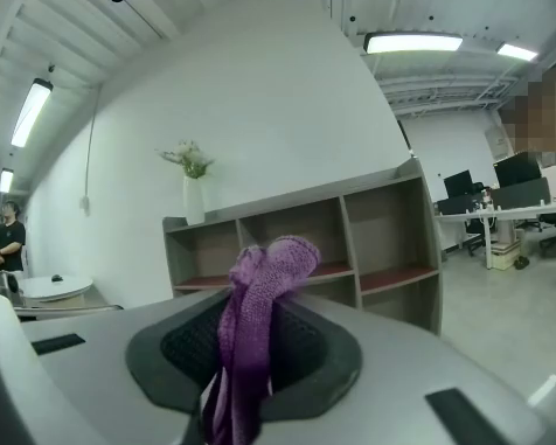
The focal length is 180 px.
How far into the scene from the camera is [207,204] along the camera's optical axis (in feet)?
2.25

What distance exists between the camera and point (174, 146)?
2.342 feet

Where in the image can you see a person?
[9, 240]

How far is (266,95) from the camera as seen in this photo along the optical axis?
2.103ft

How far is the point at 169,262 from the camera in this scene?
1.890 feet

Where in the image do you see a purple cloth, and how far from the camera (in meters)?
[254, 357], 0.096 meters

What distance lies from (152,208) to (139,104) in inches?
29.38

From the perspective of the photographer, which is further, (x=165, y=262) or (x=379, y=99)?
(x=165, y=262)

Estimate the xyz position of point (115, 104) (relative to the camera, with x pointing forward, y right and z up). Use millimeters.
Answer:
(822, -1237, 893)

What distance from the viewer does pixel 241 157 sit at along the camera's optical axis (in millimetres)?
661

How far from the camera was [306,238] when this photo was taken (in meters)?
0.62

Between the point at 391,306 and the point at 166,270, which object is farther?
the point at 166,270

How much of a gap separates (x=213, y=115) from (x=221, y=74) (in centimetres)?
25.5

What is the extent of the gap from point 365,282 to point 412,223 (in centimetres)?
25.2

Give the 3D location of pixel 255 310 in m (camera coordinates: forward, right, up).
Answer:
(0.098, -0.012, -0.051)

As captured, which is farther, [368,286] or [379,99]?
[379,99]

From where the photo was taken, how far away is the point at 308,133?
62.0 centimetres

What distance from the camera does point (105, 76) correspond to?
83.8cm

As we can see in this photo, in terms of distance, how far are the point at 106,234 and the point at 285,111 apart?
4.079 ft
